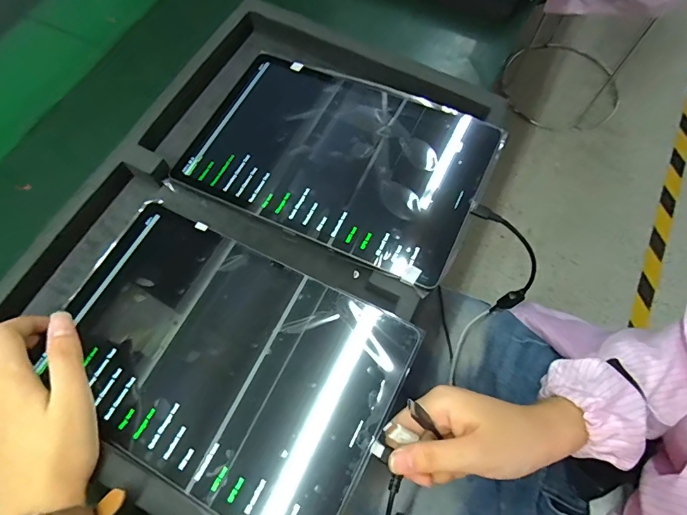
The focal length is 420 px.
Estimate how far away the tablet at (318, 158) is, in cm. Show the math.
Endpoints: (222, 103), (468, 212)
Real size: about 23.7 cm
Apparent size = sqrt((468 - 222)^2 + (212 - 103)^2) = 269 px
Distance from the camera = focal length * real size / apparent size = 420 * 23.7 / 269 = 37.0 cm
